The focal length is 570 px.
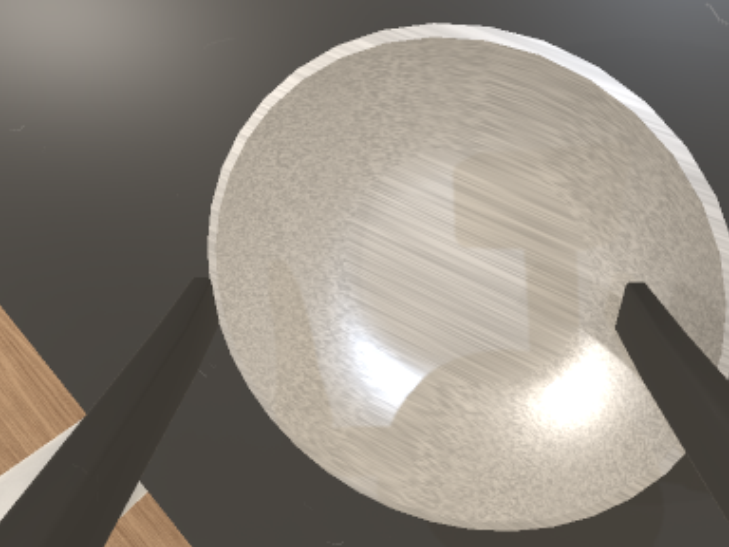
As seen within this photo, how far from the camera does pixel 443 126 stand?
0.547ft

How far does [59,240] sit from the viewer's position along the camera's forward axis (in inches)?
10.27

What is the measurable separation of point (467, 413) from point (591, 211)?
0.267ft

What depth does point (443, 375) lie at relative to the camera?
0.663 ft

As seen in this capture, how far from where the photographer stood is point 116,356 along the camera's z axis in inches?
10.78

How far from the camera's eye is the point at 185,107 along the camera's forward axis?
21.0cm

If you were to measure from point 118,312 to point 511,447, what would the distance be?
0.592 feet

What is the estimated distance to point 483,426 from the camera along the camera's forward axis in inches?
7.64

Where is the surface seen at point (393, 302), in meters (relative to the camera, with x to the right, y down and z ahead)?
(0.011, 0.010, 0.200)

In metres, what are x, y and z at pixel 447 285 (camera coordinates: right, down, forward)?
(0.028, 0.004, 0.189)

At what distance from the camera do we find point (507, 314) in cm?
18.4

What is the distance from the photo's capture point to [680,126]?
0.15 meters
